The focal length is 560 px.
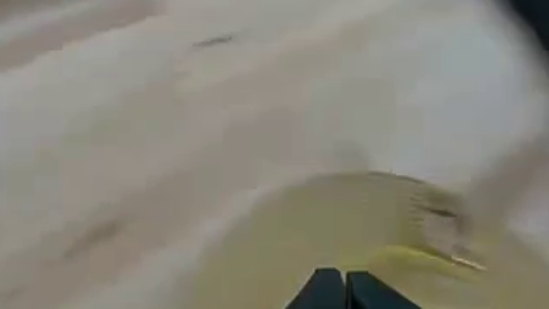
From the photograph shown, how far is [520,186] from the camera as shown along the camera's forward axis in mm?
477

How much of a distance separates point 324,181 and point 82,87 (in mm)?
163

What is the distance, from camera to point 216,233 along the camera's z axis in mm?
329

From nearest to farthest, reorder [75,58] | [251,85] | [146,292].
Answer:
[146,292] < [75,58] < [251,85]

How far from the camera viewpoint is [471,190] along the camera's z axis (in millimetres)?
446

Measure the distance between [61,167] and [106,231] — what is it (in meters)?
0.043

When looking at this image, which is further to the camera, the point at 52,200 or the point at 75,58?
the point at 75,58

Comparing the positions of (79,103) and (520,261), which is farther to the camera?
(520,261)

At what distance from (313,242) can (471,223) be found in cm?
14.8

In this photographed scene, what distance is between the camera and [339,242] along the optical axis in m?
0.364

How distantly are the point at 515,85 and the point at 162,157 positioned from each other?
372 millimetres

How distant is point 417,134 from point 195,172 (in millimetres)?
195

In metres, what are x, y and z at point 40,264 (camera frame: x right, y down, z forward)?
(-0.116, 0.055, 0.278)

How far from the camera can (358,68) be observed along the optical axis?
45.1 cm

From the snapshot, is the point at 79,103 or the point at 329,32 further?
the point at 329,32

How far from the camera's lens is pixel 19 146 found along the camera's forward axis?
0.991ft

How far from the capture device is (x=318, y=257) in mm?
351

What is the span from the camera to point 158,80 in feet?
1.184

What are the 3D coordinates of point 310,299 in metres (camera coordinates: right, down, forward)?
(0.006, 0.023, 0.088)

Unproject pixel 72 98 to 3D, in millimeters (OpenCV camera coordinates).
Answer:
(-116, -32, 329)

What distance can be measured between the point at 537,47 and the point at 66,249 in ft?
1.704

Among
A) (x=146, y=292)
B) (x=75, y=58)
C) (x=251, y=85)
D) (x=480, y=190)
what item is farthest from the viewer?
(x=480, y=190)

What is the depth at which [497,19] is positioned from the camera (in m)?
0.586
